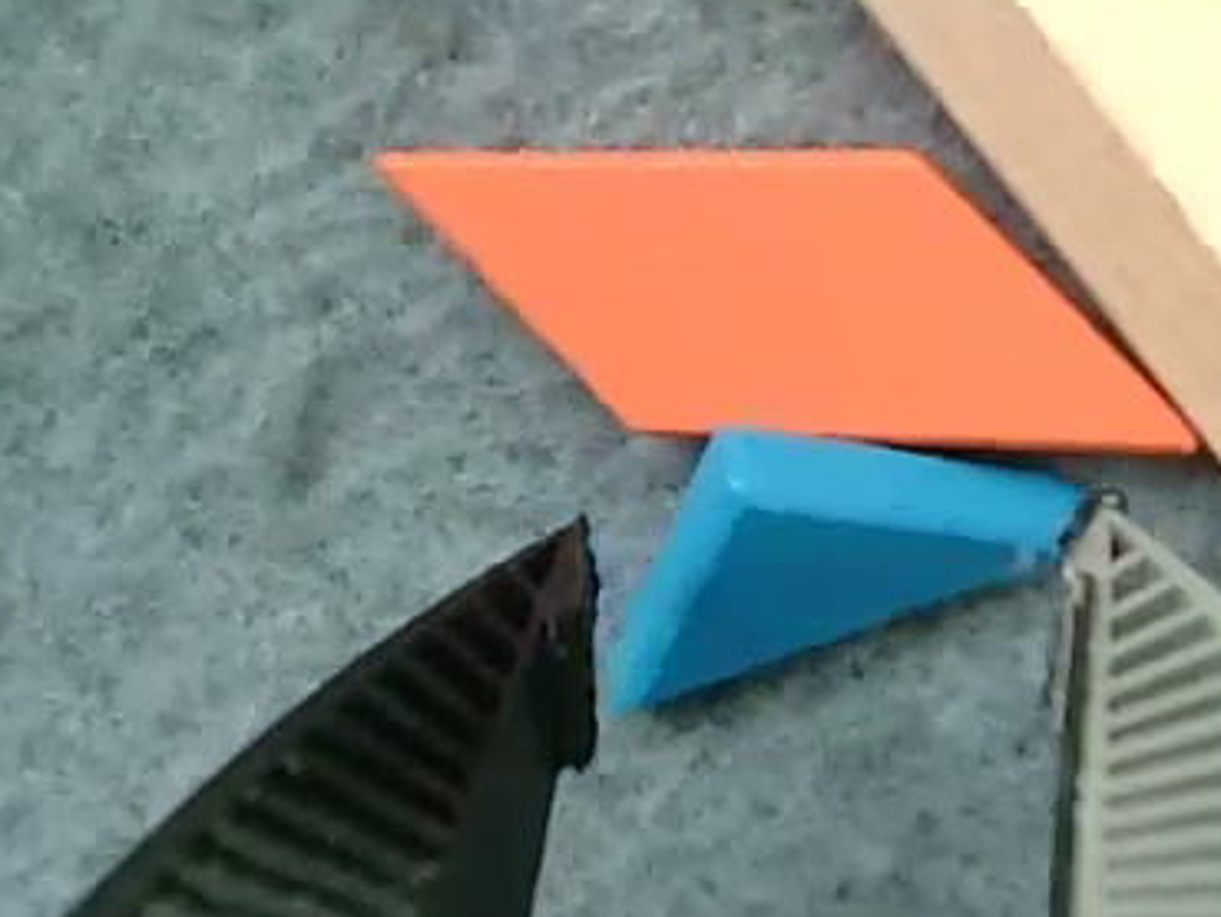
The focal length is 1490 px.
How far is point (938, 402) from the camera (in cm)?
12.8
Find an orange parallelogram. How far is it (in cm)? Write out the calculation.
Location: (799, 292)
Edge pixels: (781, 428), (795, 150)
Span in pixels = √((795 − 781)² + (428 − 150)²) = 278 px
True span ≈ 2.4 cm
Distance = focal length × true span / span in pixels = 1490 × 2.4 / 278 = 12.9 cm
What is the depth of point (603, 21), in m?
0.140
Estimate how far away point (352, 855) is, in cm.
9.1
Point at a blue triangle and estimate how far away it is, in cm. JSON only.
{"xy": [805, 541], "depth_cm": 12.9}
